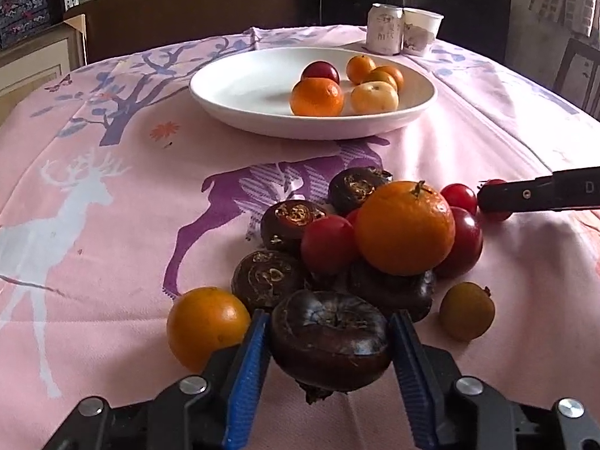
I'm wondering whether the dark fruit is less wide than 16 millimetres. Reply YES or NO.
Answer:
NO
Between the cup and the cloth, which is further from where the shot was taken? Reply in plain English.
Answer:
Of the cloth and the cup, the one farther from the camera is the cup.
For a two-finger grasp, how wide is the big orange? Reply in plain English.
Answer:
A gripper closing on the big orange needs an opening of about 46 millimetres.
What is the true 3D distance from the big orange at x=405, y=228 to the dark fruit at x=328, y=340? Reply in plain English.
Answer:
The straight-line distance between the big orange and the dark fruit is 62 millimetres.
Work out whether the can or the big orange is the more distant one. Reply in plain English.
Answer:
In this photo, of the can and the big orange, the more distant one is the can.
